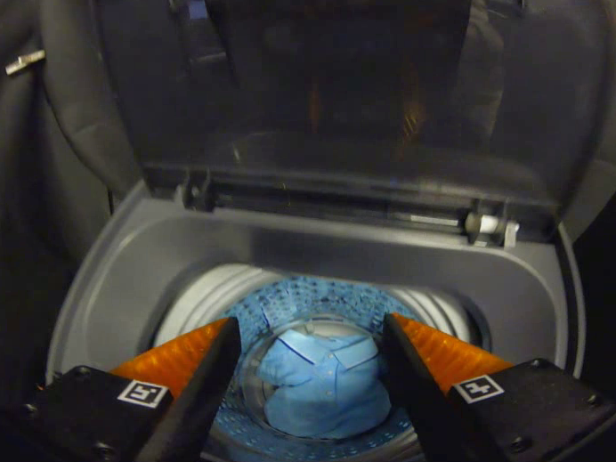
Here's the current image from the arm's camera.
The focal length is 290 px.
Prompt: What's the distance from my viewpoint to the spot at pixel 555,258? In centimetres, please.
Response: 17.1

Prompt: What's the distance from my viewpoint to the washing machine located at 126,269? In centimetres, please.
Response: 19.9

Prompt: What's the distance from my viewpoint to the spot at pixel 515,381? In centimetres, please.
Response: 6.5

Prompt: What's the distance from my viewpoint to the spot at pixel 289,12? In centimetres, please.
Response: 11.2

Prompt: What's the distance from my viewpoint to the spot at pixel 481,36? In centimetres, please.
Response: 9.9

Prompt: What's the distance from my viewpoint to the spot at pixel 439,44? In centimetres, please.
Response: 11.0

